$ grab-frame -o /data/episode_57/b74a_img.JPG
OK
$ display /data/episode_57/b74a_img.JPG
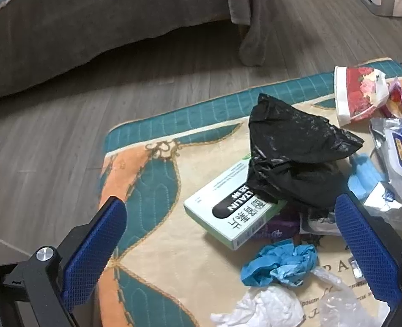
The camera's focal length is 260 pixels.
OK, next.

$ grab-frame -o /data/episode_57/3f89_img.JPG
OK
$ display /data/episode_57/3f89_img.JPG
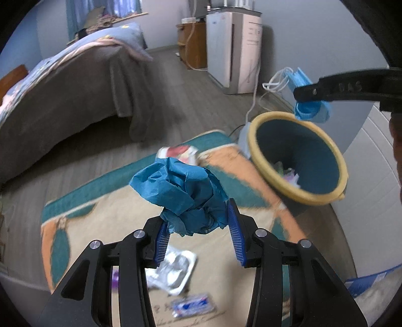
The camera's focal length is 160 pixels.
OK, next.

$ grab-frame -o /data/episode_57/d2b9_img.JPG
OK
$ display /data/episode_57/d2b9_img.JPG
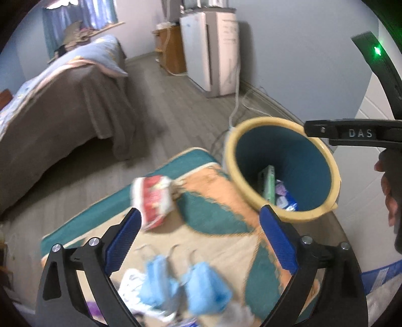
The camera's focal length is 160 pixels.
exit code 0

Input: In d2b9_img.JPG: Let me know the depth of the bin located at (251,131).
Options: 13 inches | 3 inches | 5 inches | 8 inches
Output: 13 inches
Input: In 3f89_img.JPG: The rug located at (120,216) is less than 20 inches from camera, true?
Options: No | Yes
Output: Yes
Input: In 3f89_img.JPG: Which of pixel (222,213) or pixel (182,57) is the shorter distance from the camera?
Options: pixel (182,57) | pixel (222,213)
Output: pixel (222,213)
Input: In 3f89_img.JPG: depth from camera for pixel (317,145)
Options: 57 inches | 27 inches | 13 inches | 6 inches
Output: 13 inches
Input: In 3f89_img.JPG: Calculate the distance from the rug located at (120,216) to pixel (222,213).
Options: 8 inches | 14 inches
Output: 8 inches
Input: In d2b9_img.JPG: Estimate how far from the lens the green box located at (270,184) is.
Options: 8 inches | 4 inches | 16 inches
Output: 16 inches
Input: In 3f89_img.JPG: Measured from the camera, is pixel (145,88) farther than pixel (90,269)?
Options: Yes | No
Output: Yes
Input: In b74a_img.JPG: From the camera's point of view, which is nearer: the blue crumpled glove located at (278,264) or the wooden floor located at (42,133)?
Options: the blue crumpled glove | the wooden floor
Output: the blue crumpled glove
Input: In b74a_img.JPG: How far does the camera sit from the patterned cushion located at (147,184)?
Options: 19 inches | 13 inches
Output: 13 inches
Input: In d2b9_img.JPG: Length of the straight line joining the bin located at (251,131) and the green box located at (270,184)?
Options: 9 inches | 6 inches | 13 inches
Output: 6 inches
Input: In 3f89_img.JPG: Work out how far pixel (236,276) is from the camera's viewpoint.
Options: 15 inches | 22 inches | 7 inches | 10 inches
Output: 7 inches
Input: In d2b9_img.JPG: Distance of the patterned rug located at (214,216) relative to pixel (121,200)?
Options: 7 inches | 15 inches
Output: 7 inches
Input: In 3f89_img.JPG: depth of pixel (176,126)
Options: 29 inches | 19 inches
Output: 29 inches
